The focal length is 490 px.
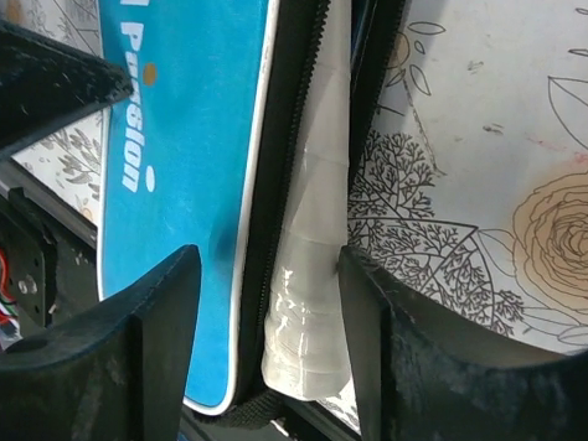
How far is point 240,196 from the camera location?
5.58 inches

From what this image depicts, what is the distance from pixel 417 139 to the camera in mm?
150

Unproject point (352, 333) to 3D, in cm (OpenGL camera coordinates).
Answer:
(1.5, -2.9, -12.8)

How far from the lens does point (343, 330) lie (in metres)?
0.156

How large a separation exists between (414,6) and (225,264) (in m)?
0.096

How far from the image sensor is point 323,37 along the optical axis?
0.126m

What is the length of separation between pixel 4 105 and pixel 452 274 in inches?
6.35

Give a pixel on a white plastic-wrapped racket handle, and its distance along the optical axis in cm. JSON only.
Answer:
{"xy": [310, 266], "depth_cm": 14.5}

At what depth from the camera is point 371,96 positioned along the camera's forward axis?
0.153 meters

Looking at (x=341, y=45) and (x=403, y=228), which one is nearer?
(x=341, y=45)

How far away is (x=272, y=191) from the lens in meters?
0.139

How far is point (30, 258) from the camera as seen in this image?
328mm

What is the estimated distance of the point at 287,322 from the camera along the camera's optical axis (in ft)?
0.502

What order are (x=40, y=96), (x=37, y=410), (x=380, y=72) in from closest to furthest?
(x=37, y=410), (x=380, y=72), (x=40, y=96)

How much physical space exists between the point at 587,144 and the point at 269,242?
0.088 meters

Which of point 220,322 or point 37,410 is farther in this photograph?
point 220,322

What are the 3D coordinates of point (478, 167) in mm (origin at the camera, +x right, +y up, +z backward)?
(53, 15, -141)

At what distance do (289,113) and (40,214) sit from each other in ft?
0.852
